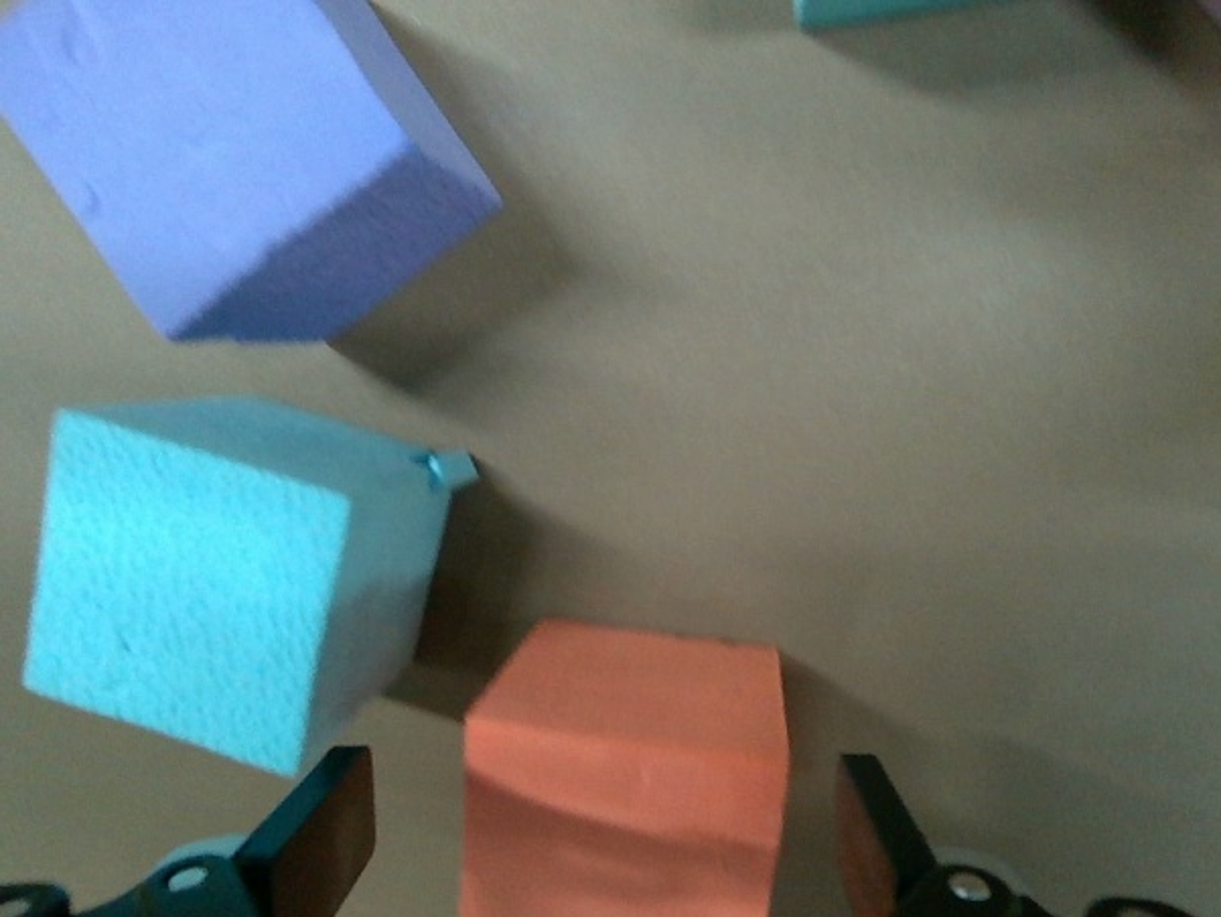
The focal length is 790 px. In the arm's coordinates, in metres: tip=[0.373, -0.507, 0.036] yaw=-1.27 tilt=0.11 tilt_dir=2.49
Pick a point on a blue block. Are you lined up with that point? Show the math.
Blue block: pixel (240, 546)
Going straight down, the gripper lands at: (606, 792)
Gap right in the image ≈ -0.064 m
Gap up in the image ≈ 0.057 m
Image right, in the arm's axes = (cos(yaw), sin(yaw)) = (cos(-1.27), sin(-1.27)) = (0.296, -0.955)
Image up, in the arm's axes = (-sin(yaw), cos(yaw)) = (0.955, 0.296)
Move = gap right · image right + gap up · image up = -0.064 · (0.296, -0.955) + 0.057 · (0.955, 0.296) = (0.035, 0.078) m
Target = tip + move = (0.373, -0.507) + (0.035, 0.078) = (0.408, -0.429) m
Distance to move = √(0.035² + 0.078²) = 0.085 m
Lined up (within 0.02 m)? 0.085 ≥ 0.02, so no
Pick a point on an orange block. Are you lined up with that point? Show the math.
Orange block: pixel (629, 751)
Going straight down, the gripper lands at: (606, 792)
Gap right in the image ≈ 0.008 m
Gap up in the image ≈ 0.018 m
Image right, in the arm's axes = (cos(yaw), sin(yaw)) = (cos(-1.27), sin(-1.27)) = (0.296, -0.955)
Image up, in the arm's axes = (-sin(yaw), cos(yaw)) = (0.955, 0.296)
Move = gap right · image right + gap up · image up = 0.008 · (0.296, -0.955) + 0.018 · (0.955, 0.296) = (0.020, -0.002) m
Target = tip + move = (0.373, -0.507) + (0.020, -0.002) = (0.393, -0.509) m
Distance to move = √(0.020² + (-0.002)²) = 0.02010 m
Lined up (within 0.02 m)? 0.02010 ≥ 0.02, so no
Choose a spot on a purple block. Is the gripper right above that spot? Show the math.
Purple block: pixel (250, 153)
Going straight down, the gripper lands at: (606, 792)
Gap right in the image ≈ -0.055 m
Gap up in the image ≈ 0.126 m
Image right, in the arm's axes = (cos(yaw), sin(yaw)) = (cos(-1.27), sin(-1.27)) = (0.296, -0.955)
Image up, in the arm's axes = (-sin(yaw), cos(yaw)) = (0.955, 0.296)
Move = gap right · image right + gap up · image up = -0.055 · (0.296, -0.955) + 0.126 · (0.955, 0.296) = (0.104, 0.090) m
Target = tip + move = (0.373, -0.507) + (0.104, 0.090) = (0.477, -0.417) m
Distance to move = √(0.104² + 0.090²) = 0.138 m
Lined up (within 0.02 m)? 0.138 ≥ 0.02, so no
